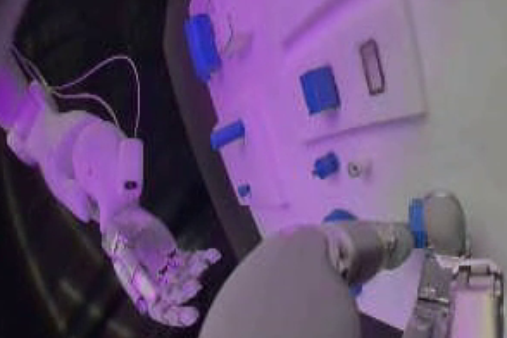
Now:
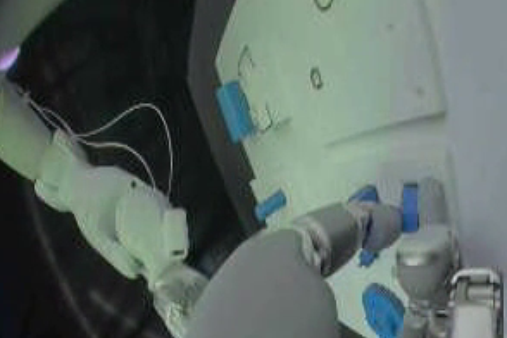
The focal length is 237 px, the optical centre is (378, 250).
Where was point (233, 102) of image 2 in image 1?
[200, 35]
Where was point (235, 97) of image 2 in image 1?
[202, 30]
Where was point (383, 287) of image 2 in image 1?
[343, 213]
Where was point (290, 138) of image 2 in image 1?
[251, 56]
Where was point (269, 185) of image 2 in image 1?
[231, 123]
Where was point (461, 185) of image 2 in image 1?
[424, 35]
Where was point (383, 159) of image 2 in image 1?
[339, 32]
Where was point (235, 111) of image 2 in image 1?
[200, 41]
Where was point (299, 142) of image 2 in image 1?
[258, 55]
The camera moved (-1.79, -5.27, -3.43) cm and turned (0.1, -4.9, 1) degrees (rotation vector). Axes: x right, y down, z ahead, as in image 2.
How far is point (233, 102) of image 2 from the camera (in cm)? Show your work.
In image 1: (200, 35)
Lens distortion: too large to triangulate
Depth by eye: about 22.9 cm
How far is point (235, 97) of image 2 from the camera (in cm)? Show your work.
In image 1: (202, 30)
Lens distortion: too large to triangulate
Depth by eye: about 22.9 cm
